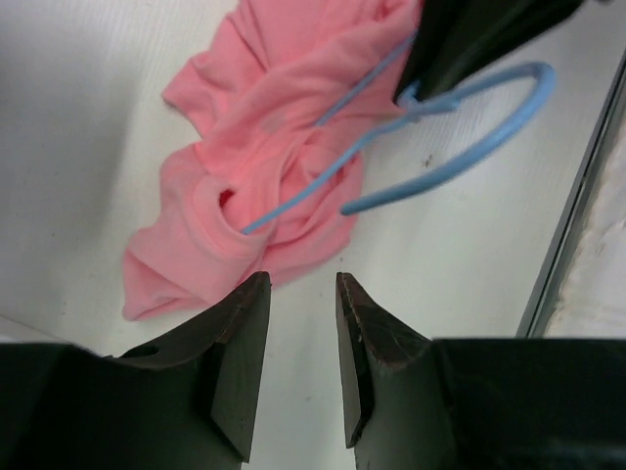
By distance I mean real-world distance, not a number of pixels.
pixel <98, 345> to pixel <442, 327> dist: 27.1 cm
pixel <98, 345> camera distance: 29.1 cm
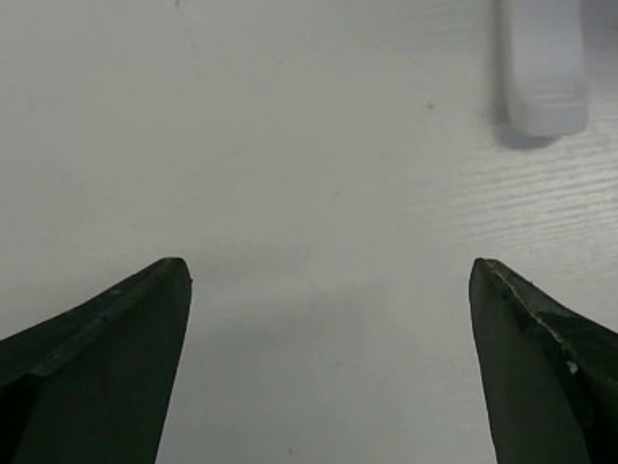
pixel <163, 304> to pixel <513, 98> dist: 17.4 cm
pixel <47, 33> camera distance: 29.5 cm
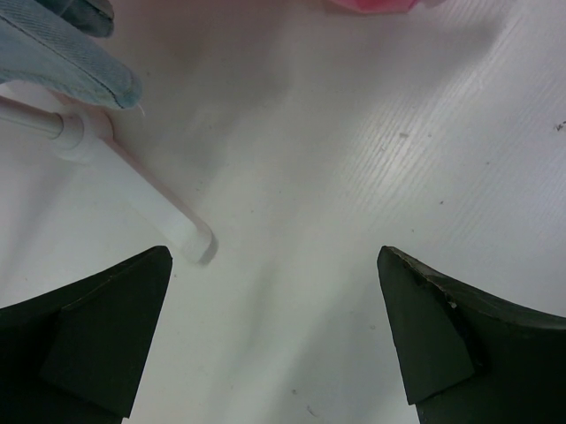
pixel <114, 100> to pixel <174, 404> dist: 30.1 cm
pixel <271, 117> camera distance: 31.5 cm
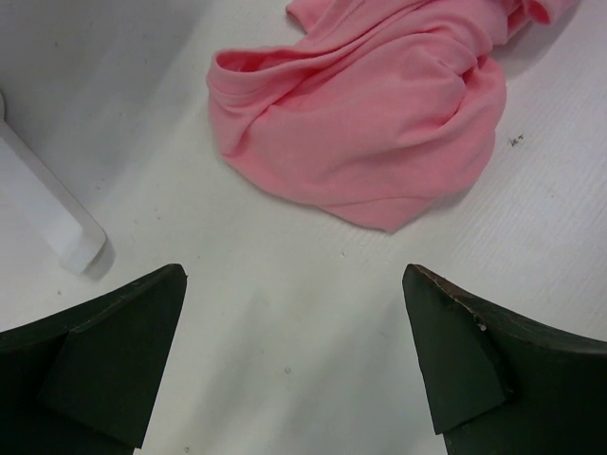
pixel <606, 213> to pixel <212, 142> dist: 25.8 cm
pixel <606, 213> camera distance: 21.5 cm
